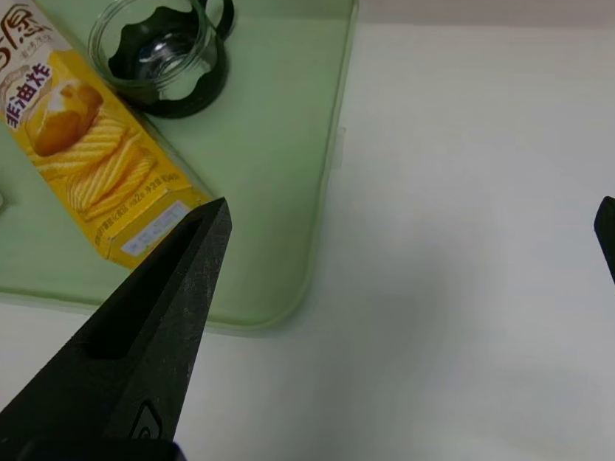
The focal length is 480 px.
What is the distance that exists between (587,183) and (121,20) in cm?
31.3

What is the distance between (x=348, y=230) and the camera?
0.29 metres

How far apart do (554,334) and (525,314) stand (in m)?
0.02

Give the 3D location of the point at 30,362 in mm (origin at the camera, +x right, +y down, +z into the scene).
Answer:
(-170, 82, 320)

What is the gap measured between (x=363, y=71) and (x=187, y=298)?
26.8 cm

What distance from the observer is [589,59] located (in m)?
0.29

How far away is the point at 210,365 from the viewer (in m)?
0.29

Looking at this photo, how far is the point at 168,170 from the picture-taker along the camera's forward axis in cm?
27.0

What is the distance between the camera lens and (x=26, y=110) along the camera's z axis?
0.30m

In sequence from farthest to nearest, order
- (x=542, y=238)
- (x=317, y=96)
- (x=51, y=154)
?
1. (x=317, y=96)
2. (x=51, y=154)
3. (x=542, y=238)

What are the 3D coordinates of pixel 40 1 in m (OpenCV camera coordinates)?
(-0.208, -0.182, 0.409)

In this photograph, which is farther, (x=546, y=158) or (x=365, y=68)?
(x=365, y=68)

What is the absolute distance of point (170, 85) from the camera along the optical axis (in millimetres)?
301

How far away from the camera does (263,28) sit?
0.35 metres

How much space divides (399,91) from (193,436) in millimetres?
248

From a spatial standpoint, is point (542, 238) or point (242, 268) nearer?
point (542, 238)

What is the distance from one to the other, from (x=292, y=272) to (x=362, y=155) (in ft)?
0.29

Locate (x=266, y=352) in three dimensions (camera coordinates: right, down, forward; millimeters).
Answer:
(-23, 71, 285)

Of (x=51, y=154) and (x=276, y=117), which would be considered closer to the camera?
(x=51, y=154)

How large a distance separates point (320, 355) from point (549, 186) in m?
0.17

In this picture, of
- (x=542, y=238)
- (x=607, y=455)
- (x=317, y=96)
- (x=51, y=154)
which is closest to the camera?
(x=607, y=455)

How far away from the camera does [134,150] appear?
272mm

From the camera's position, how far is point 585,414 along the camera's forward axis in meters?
0.23
